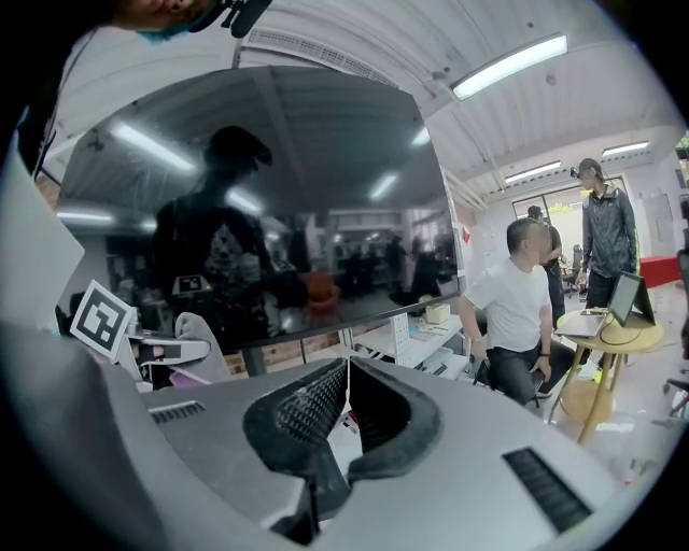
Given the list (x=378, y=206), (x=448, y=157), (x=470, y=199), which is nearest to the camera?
(x=378, y=206)

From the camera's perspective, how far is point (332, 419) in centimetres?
8.5

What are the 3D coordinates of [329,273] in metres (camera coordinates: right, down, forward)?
(-0.035, -0.009, 0.303)

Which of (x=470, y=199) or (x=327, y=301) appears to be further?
(x=470, y=199)

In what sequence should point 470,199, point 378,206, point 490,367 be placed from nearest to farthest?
point 378,206 → point 490,367 → point 470,199

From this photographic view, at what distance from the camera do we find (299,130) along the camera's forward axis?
0.893ft

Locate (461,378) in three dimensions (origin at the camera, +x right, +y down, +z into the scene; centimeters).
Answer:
(115.7, 102.7, 132.9)

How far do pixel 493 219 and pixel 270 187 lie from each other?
5895mm

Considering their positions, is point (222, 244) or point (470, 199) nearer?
point (222, 244)

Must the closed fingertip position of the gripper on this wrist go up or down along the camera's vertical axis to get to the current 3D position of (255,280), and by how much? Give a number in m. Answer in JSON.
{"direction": "up", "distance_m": 0.050}

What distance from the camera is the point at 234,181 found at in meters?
0.237

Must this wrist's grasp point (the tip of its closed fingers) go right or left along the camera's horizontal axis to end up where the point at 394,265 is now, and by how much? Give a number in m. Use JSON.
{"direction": "right", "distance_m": 0.108}

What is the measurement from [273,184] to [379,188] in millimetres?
225

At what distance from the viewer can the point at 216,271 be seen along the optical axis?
0.233 meters

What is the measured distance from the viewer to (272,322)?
0.266m

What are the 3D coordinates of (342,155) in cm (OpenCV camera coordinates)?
(-1.3, -27.1, 30.8)

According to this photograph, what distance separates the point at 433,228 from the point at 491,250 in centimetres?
506.5

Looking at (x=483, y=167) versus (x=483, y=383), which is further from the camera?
(x=483, y=167)

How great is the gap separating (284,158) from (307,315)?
0.310 meters

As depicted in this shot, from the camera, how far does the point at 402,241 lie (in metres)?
0.362

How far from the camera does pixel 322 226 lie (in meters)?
0.298

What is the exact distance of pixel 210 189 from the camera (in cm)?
22.2

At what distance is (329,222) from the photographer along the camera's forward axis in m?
0.302

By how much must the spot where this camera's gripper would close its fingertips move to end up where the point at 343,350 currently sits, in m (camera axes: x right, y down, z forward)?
(-0.031, 0.495, 1.081)

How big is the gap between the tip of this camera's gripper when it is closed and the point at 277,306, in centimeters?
20.1

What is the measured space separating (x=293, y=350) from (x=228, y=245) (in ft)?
3.633
